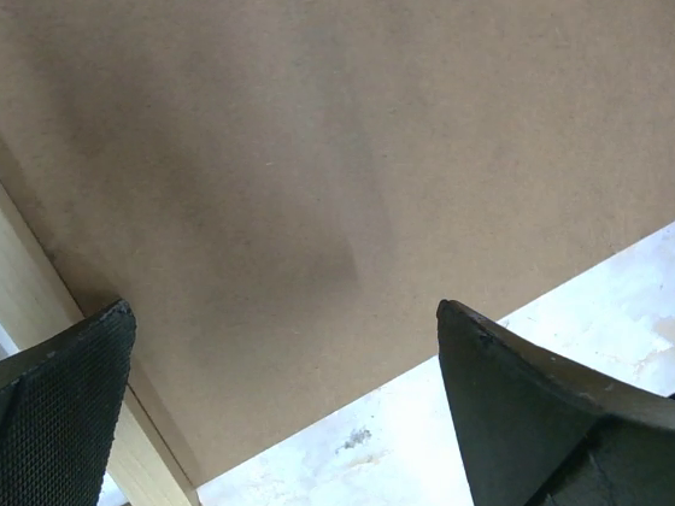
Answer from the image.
[request] Tell me: the point at (463, 368) or the point at (251, 309), which is nearer the camera?
[reply] the point at (463, 368)
[request] Which one is closer to the lens, the point at (583, 483) or the point at (109, 312), in this image?
[reply] the point at (583, 483)
[request] I'm trying to tell which is farther from the camera, the point at (264, 457) or the point at (76, 337).
[reply] the point at (264, 457)
[request] how far away is the point at (583, 483) from the point at (251, 309)
Use cm.
[reply] 10.7 centimeters
[request] Does the point at (558, 94) lie beyond 10 centimeters of the camera? Write 1 for yes and 0 for no.
[reply] 1
